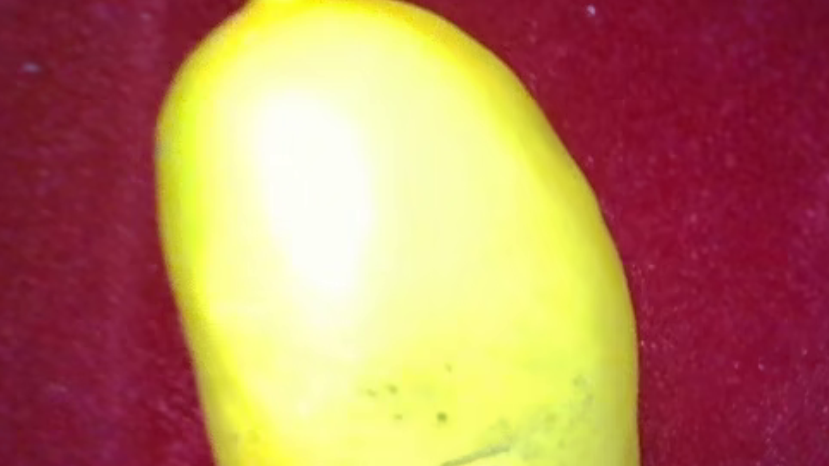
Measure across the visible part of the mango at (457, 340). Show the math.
Actual size ~ 5.4 cm
Opposite edges: (202, 402), (630, 299)
Apparent size = sqrt((630 - 202)**2 + (402 - 299)**2) = 440 px
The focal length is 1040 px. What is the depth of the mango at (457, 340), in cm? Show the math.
Distance = focal length * actual size / apparent size = 1040 * 5.4 / 440 = 12.8 cm
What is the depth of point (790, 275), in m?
0.183
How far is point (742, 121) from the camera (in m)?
0.177
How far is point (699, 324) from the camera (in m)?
0.182
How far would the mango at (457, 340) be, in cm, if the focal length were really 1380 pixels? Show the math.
Distance = focal length * actual size / apparent size = 1380 * 5.4 / 440 = 16.9 cm
